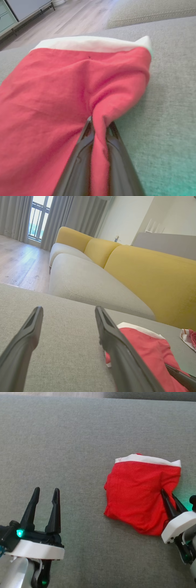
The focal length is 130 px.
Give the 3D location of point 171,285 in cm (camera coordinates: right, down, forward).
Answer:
(40.5, -4.7, 84.5)

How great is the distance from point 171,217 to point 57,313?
80.23 inches

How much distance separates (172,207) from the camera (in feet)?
6.07

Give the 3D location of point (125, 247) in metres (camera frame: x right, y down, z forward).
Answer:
(0.274, -0.481, 1.502)

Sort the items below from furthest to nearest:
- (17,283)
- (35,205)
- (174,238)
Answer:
(35,205) > (174,238) > (17,283)

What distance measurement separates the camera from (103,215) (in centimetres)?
338.1

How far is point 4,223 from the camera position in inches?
108.81

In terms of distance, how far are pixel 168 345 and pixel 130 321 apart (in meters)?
0.16

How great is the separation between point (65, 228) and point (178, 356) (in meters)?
2.79

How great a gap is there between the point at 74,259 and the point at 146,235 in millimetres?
950

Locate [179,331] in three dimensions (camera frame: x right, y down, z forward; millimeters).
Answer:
(308, 146, 575)

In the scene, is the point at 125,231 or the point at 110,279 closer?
the point at 110,279

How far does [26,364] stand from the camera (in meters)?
0.06

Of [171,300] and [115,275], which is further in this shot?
[115,275]

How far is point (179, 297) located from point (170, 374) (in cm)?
62.6

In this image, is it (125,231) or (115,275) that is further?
(125,231)

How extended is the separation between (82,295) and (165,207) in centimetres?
185.9

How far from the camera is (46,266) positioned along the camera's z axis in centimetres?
197.7

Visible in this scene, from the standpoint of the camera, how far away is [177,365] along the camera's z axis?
0.27 meters

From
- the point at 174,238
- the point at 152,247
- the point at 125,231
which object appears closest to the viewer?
the point at 174,238

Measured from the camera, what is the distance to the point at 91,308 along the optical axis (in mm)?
420

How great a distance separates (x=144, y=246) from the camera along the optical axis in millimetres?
1677

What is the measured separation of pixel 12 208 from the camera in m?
2.72
